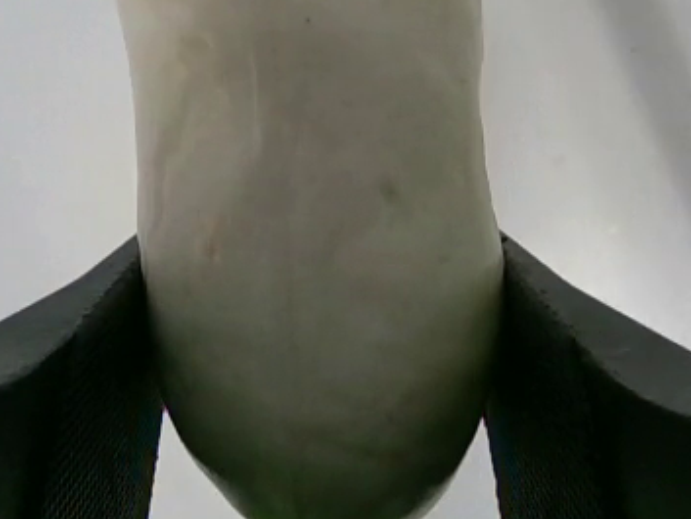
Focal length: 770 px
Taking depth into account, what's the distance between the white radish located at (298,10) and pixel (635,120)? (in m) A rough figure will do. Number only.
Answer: 0.28
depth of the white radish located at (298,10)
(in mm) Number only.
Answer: 95
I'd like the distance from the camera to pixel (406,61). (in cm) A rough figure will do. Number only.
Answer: 10
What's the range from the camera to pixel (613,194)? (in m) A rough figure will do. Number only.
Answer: 0.35
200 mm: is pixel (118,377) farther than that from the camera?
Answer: no
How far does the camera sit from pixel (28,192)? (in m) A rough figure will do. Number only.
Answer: 0.45
